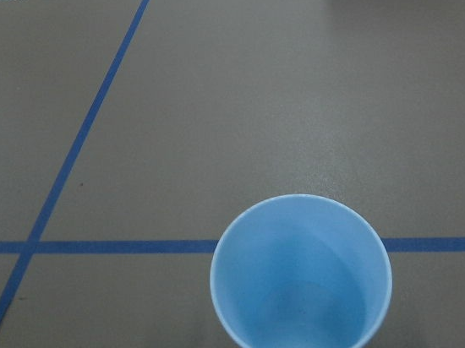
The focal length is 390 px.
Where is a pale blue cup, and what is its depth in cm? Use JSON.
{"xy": [301, 281], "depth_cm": 23.7}
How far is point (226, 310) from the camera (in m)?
0.171
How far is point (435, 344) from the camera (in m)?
0.213
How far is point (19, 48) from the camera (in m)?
0.471
